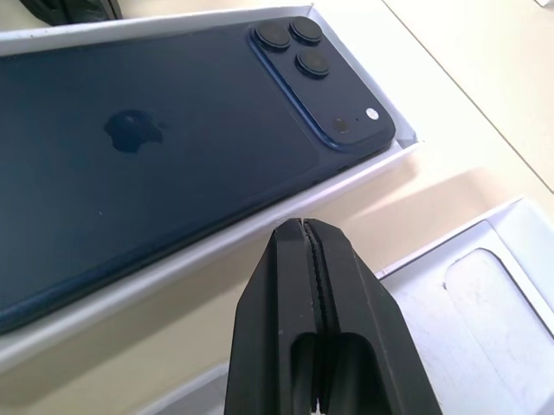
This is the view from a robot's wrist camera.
Is pixel (148, 147) less than 60 mm away from where the picture was taken? no
What's the z-distance of the spot @ (492, 297) from the camera? Roughly is fine. 151 mm
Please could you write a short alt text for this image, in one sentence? Black gripper fingers near a dark blue phone in an open white box.
Which one is less deep in the scene, pixel (67, 399) or pixel (249, 41)? pixel (67, 399)
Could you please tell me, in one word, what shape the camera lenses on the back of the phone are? Round
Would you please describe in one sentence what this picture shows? A dark blue phone lies face down in a white box on a pale surface, with black gripper fingers in front of it and another white box or tray at the lower right.
